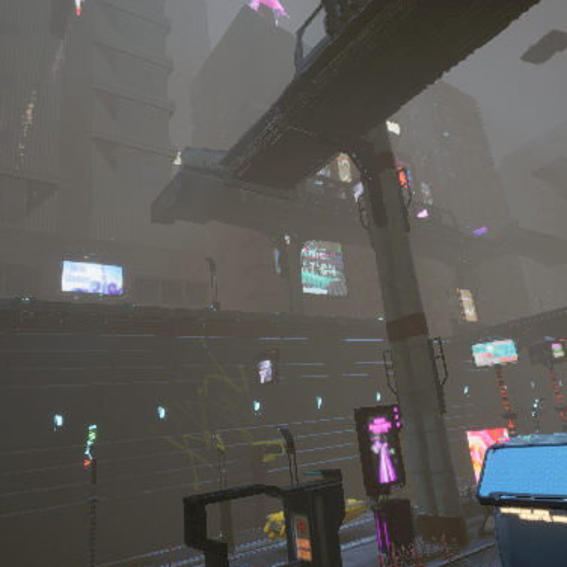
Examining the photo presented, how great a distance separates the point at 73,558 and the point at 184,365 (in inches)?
449

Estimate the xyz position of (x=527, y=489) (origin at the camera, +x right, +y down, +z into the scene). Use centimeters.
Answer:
(476, 401, 942)

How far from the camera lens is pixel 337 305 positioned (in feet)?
178

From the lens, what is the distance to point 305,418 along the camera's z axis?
1370 inches

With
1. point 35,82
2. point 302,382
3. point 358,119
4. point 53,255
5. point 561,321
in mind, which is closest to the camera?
point 358,119

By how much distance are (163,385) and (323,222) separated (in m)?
21.8

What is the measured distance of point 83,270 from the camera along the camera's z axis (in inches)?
1723

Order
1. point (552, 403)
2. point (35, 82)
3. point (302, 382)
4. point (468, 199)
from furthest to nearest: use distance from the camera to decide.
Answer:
1. point (468, 199)
2. point (552, 403)
3. point (35, 82)
4. point (302, 382)

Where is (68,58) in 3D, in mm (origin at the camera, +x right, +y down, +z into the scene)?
(-22052, -23198, 49519)

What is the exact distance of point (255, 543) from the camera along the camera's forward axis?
2572cm

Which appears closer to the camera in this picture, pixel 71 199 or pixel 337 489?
pixel 337 489

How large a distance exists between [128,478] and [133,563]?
13.6ft

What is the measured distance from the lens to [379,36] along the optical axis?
19.3 meters

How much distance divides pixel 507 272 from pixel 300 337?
5342cm

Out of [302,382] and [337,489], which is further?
[302,382]

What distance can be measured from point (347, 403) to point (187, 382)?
1337 cm

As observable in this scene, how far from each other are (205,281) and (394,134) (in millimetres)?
38530

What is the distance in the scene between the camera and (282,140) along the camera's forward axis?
2571 cm

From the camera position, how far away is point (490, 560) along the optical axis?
779 inches

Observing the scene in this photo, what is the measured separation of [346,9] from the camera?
20.0 metres

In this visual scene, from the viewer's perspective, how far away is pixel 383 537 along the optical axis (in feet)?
63.3

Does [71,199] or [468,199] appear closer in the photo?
[71,199]

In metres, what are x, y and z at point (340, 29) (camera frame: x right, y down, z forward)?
(2.46, -11.02, 20.70)
